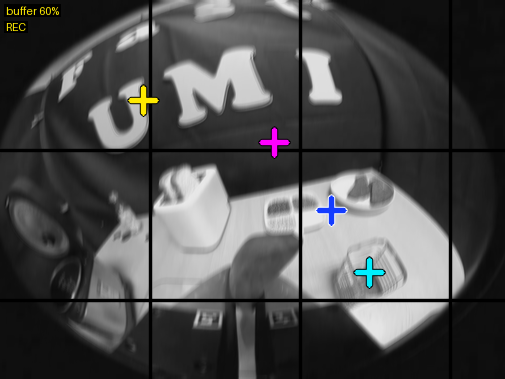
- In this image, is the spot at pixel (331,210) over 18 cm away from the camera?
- Yes.
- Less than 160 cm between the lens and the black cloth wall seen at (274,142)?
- Yes.
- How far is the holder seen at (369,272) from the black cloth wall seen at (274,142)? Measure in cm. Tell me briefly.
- About 58.1 cm, straight-line.
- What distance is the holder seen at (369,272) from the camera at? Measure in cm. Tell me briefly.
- Close to 21.6 cm.
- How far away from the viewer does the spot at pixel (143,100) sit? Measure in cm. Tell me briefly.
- It's about 48.9 cm away.
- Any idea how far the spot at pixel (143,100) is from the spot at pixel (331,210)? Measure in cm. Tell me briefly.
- ~82.9 cm
